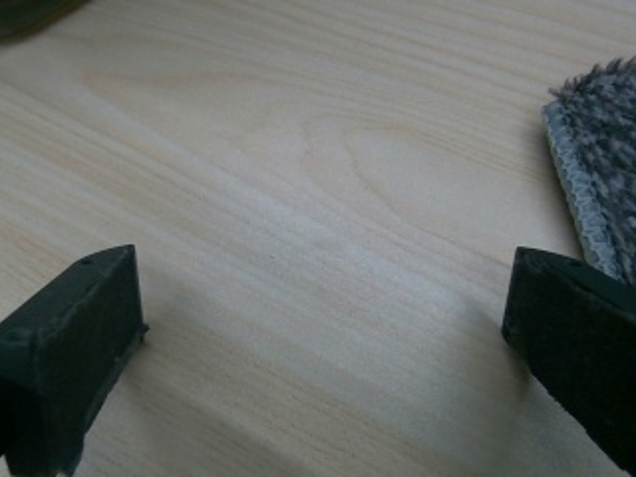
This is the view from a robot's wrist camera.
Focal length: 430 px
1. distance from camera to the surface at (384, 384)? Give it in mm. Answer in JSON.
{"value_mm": 97}
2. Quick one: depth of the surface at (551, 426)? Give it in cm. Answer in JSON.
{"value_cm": 10}
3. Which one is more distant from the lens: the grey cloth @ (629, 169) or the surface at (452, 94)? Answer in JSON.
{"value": "surface at (452, 94)"}
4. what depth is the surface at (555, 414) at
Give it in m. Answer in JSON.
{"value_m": 0.10}
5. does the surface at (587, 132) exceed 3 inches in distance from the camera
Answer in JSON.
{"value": true}
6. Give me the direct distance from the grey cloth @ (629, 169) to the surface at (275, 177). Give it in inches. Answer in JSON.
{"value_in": 3}
